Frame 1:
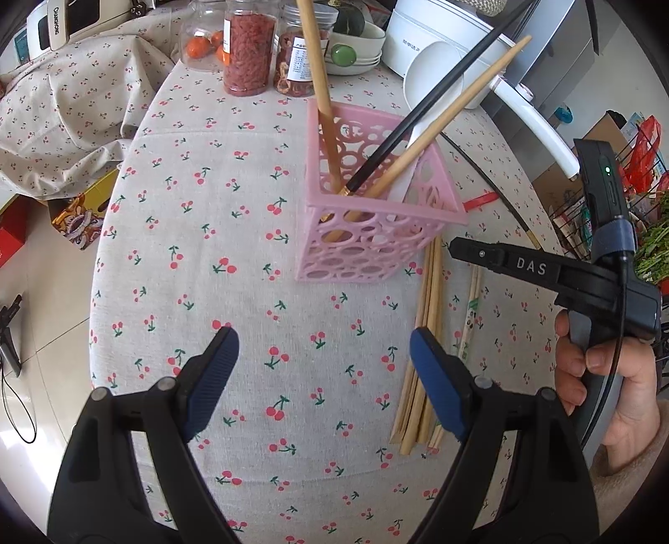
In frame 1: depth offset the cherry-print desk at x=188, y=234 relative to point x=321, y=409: 0.027 m.
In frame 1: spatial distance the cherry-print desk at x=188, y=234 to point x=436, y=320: 0.204 m.
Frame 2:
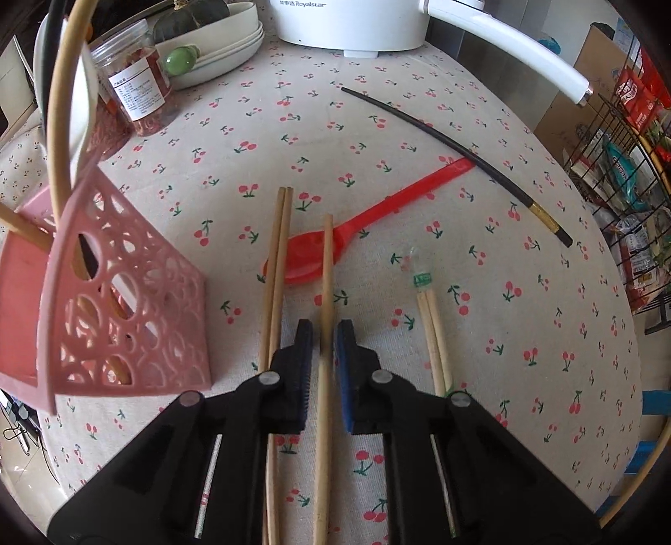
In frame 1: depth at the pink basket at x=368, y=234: 0.125 m.
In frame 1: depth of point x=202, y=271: 0.171 m.
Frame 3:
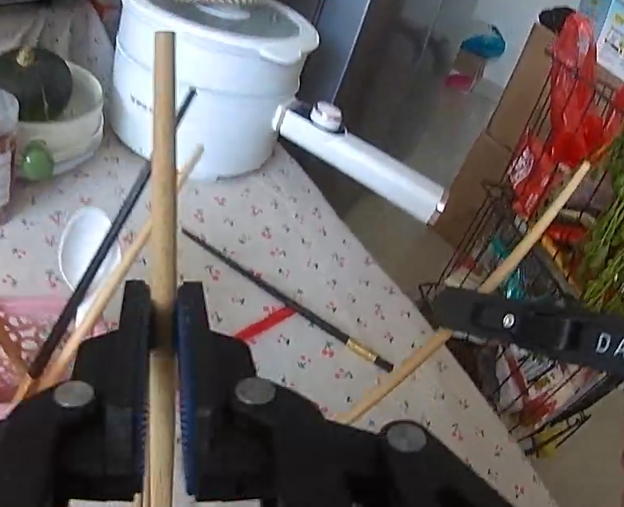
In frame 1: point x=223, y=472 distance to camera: 0.119 m.
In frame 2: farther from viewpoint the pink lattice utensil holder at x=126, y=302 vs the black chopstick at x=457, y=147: The black chopstick.
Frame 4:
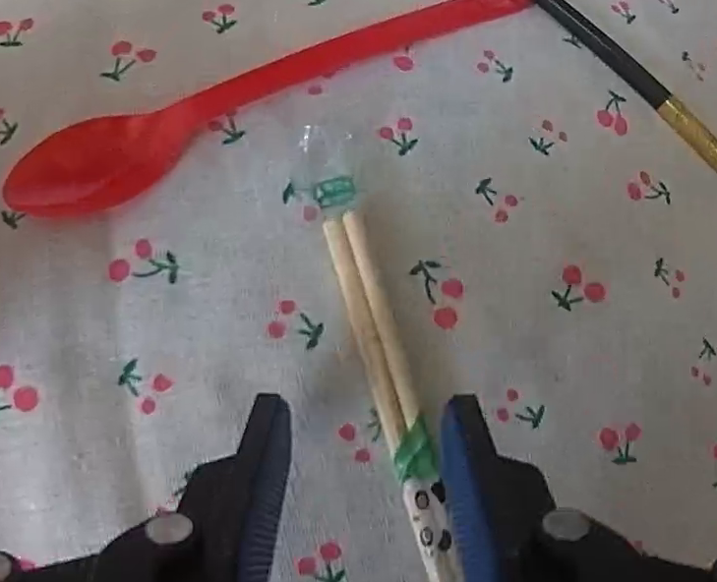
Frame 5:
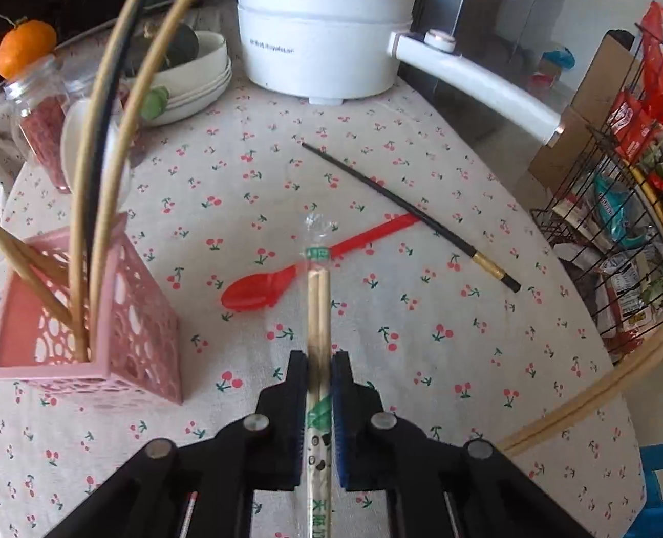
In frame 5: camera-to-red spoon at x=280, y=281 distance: 0.222 m.
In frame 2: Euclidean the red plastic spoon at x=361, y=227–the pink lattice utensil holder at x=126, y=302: 0.124 m.
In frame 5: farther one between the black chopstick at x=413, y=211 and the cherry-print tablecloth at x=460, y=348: The black chopstick.
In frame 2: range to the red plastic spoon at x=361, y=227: 0.147 m.
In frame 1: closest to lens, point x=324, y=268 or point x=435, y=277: Point x=324, y=268.
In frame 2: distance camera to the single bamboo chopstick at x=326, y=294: 0.130 m.
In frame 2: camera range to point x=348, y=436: 0.105 m.
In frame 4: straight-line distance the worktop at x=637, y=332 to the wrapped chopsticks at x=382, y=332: 0.076 m.
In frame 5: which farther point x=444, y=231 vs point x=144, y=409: Point x=444, y=231.
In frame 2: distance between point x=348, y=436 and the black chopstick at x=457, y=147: 0.211 m.
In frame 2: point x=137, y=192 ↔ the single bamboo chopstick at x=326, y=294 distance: 0.174 m.
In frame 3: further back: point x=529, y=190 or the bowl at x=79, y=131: Point x=529, y=190.
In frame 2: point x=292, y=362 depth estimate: 0.088 m.
